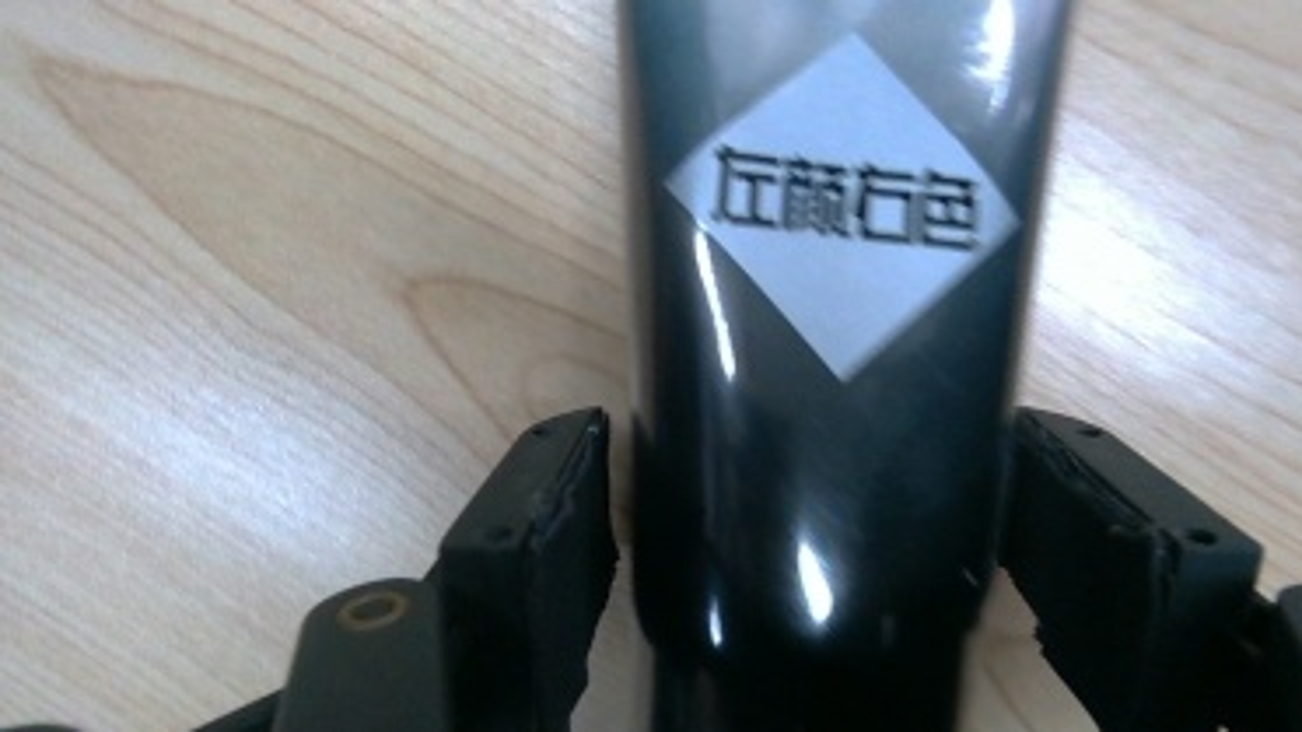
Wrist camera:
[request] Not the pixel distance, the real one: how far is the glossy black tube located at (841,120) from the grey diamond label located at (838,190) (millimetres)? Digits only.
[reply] 6
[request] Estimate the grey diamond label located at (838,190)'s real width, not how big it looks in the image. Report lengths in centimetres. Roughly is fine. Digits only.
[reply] 2
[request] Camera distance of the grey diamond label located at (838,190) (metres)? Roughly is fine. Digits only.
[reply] 0.07
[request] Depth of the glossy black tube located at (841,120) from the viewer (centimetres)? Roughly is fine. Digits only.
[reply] 7
